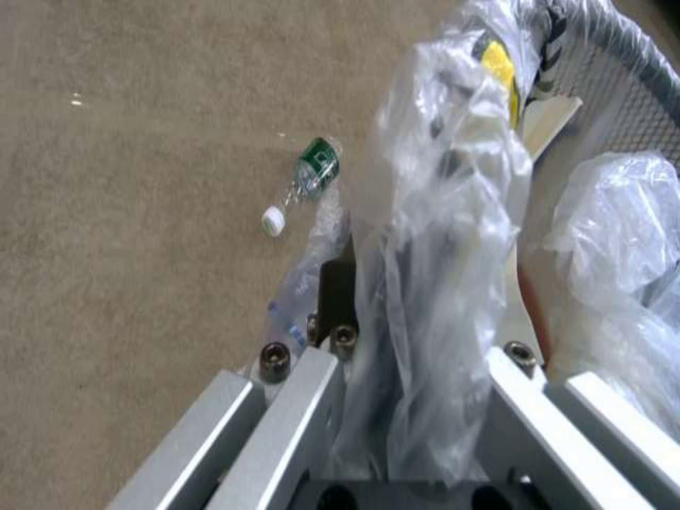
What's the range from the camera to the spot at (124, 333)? Approximately 41.3 cm.
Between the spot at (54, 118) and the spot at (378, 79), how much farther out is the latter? Approximately 24.6 cm.
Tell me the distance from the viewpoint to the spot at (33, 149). Approximately 45.0 cm.
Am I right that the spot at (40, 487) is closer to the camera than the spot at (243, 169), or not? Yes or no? Yes.
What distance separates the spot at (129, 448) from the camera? Approximately 37.8 cm.
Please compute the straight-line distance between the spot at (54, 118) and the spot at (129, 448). Approximately 35.2 cm.
